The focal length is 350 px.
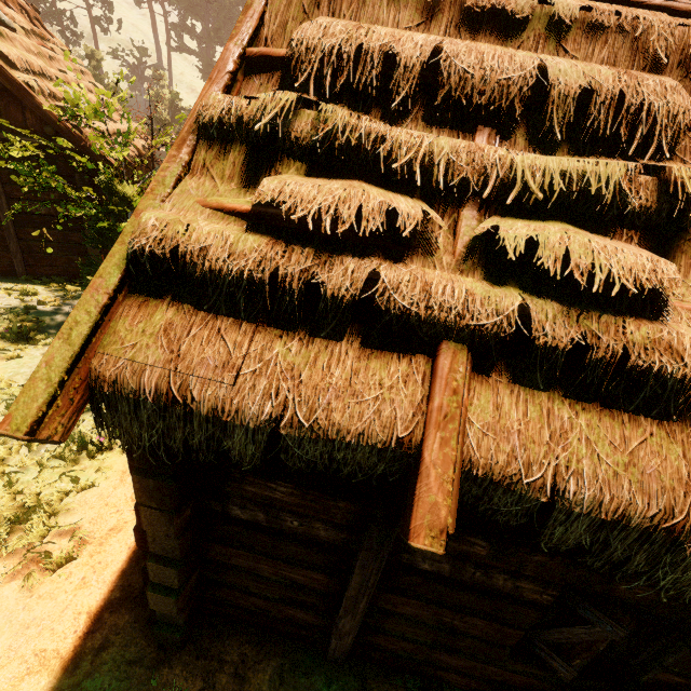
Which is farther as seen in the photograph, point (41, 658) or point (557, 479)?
point (41, 658)

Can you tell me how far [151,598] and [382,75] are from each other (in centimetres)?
492

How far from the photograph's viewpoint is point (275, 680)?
354cm

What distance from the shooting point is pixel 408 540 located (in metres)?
1.58

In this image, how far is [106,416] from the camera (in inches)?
82.4

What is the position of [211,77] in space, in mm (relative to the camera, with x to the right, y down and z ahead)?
(-1032, -2060, 2652)

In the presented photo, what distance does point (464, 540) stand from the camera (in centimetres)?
260

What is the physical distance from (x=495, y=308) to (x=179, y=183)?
2.21 m

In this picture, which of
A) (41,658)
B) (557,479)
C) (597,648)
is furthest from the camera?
(41,658)

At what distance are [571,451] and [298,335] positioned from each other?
5.31ft

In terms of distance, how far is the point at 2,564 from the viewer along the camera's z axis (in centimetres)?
399

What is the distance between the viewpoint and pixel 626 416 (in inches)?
75.6

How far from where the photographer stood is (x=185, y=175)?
2.40 meters

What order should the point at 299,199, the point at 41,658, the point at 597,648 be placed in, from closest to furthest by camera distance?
the point at 299,199 < the point at 597,648 < the point at 41,658

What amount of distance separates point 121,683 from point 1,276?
1148 cm

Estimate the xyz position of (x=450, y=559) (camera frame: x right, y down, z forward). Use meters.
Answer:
(0.85, 1.72, 2.77)

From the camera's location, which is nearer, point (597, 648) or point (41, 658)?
point (597, 648)

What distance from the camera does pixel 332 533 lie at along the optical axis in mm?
2879

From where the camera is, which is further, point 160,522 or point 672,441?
point 160,522

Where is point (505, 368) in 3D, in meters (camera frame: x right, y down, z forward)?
(0.93, 0.13, 2.00)

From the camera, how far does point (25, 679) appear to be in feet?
10.6

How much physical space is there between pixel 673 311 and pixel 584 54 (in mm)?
2097

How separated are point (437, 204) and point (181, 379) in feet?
6.47
